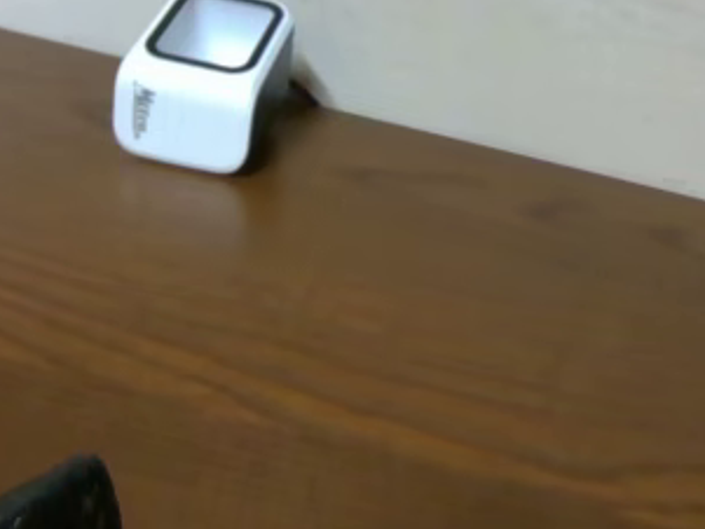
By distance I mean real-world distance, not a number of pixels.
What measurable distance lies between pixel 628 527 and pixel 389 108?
0.397 m

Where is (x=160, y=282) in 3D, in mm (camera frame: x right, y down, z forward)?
(-95, 9, 409)

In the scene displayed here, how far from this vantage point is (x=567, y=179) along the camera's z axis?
57.0 centimetres

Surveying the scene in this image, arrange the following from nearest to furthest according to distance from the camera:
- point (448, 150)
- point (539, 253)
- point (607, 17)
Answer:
1. point (539, 253)
2. point (607, 17)
3. point (448, 150)

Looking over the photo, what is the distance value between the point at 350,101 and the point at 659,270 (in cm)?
28.1

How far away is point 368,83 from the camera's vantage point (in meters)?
0.603

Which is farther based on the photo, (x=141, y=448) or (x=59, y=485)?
(x=141, y=448)

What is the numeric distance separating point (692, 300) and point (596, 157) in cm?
17.3

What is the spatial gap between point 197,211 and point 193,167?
0.160 ft

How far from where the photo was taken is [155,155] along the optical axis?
50.8 centimetres

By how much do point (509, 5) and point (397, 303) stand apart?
0.859ft

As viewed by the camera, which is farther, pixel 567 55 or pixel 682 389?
pixel 567 55

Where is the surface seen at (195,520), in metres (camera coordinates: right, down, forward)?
(-0.055, 0.092, 0.289)

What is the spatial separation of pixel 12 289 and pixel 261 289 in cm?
11.4

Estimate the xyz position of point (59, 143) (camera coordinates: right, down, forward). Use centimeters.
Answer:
(-18.3, -7.8, 52.2)

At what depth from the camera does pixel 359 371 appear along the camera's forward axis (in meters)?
0.365

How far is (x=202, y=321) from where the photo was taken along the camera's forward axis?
38.5cm

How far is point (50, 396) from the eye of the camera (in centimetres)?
33.6

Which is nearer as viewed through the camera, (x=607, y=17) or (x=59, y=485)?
(x=59, y=485)

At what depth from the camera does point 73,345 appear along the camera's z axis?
0.363 m

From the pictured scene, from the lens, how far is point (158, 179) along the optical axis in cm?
49.8

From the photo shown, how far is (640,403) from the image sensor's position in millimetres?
361

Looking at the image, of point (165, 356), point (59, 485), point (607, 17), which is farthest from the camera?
point (607, 17)
